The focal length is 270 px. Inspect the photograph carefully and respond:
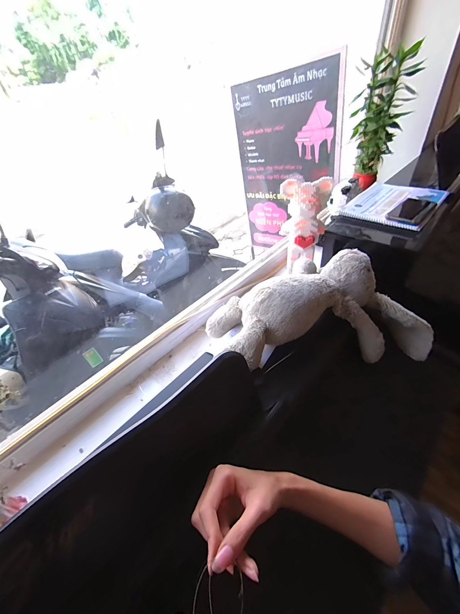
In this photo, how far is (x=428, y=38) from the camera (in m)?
1.036

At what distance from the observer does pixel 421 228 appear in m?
0.666

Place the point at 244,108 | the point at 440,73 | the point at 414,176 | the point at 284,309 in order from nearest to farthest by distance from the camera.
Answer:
the point at 284,309 < the point at 440,73 < the point at 414,176 < the point at 244,108

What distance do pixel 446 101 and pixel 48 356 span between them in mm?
2088

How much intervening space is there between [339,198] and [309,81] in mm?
993

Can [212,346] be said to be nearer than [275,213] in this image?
Yes

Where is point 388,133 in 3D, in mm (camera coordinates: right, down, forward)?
(600, -656, 1015)

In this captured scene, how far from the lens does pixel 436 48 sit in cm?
103.9

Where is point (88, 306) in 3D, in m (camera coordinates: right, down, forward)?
(-0.602, -0.001, 1.141)

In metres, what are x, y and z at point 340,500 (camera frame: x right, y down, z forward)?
(0.142, 0.248, 0.343)

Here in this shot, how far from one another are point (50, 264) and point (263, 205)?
5.125ft

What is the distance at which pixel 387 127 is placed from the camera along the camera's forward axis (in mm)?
1031

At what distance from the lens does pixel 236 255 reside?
286.1 centimetres

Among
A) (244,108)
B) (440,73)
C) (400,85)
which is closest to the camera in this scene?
(400,85)

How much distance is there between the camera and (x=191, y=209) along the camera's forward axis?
1.343 metres

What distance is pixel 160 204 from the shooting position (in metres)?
1.246

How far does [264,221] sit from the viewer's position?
2.180m

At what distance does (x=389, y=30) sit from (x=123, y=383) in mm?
1681

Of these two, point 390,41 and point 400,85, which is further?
point 390,41

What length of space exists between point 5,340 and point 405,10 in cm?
208.8

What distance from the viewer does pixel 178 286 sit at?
1554 millimetres

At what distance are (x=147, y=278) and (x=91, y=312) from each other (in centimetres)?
53.4

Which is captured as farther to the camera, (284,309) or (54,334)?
(54,334)
